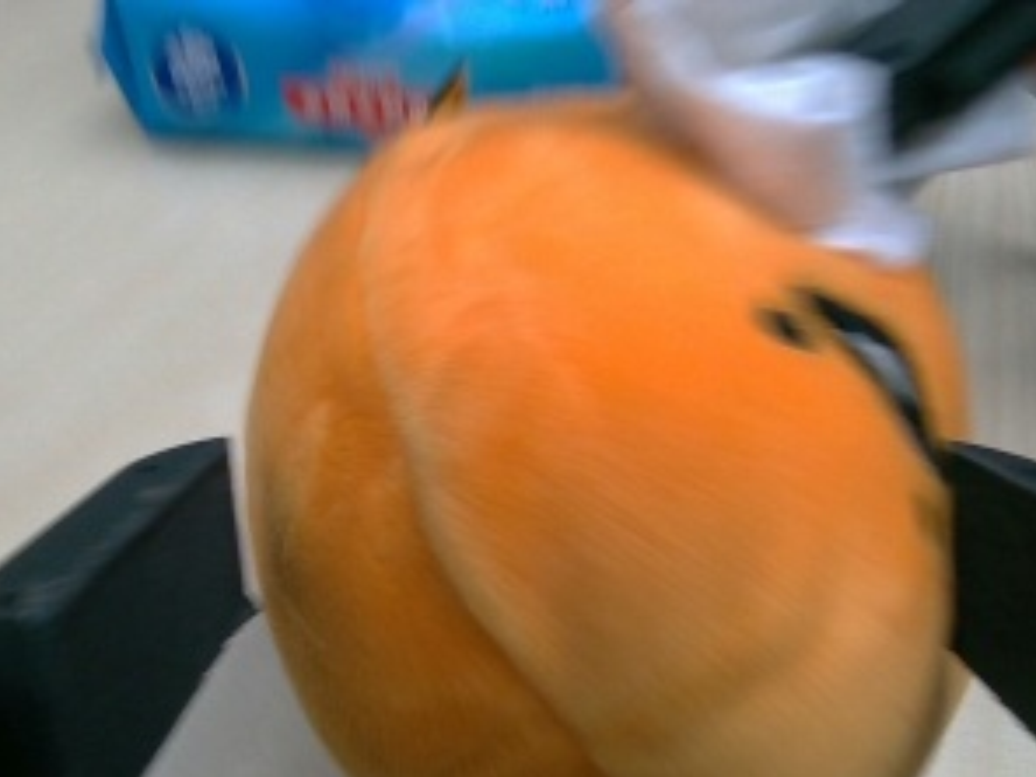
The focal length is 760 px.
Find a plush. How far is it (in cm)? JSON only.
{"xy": [593, 474], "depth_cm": 7.1}
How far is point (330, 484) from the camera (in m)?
0.07
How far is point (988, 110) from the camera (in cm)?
10.4
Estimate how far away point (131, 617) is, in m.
0.07
